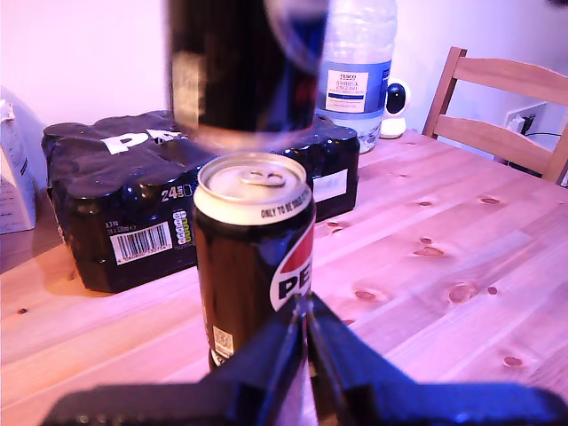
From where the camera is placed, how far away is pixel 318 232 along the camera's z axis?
1.853ft

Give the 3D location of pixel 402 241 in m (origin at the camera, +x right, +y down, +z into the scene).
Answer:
(0.154, 0.033, 0.550)

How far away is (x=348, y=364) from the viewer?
0.086 metres

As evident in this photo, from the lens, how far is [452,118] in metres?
0.953

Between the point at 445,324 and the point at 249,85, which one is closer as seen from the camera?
the point at 249,85

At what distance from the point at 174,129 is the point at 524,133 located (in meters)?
1.370

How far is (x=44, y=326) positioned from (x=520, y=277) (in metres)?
0.537

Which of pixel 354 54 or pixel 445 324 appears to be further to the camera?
pixel 354 54

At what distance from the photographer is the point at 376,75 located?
725mm

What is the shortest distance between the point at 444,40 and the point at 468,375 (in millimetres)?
878

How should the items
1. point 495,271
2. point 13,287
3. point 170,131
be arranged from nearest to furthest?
point 13,287, point 495,271, point 170,131

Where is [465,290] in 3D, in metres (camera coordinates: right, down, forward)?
(0.204, 0.085, 0.470)

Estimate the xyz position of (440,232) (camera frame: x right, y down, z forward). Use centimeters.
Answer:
(21.5, 2.0, 57.5)

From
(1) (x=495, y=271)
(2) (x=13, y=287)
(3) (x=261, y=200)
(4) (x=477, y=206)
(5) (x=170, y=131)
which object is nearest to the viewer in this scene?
(3) (x=261, y=200)

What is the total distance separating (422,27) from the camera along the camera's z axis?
930 mm

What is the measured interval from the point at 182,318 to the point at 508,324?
13.56 inches

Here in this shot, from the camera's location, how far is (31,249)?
0.515m

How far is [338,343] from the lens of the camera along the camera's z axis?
0.311 ft

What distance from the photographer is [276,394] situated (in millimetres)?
84

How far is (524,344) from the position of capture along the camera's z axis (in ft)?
1.324

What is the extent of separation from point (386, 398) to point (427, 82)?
43.23 inches

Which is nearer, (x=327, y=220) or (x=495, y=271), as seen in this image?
(x=495, y=271)

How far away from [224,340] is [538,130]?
168.4 cm
